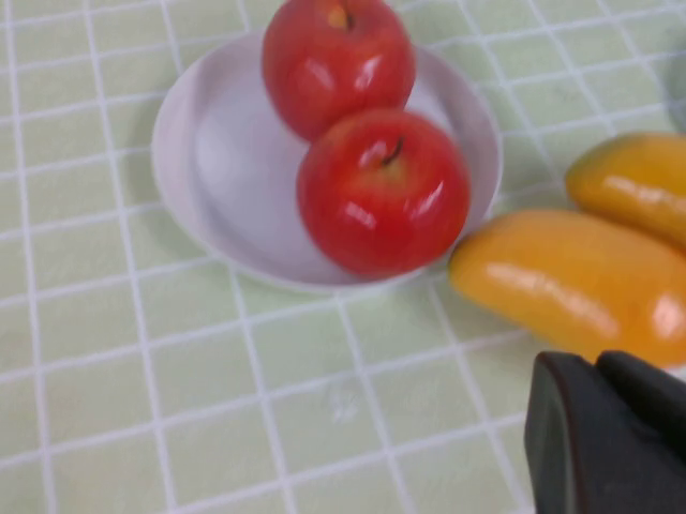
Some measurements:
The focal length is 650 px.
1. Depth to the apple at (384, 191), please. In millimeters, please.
273 millimeters
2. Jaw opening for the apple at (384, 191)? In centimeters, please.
7.6 centimeters
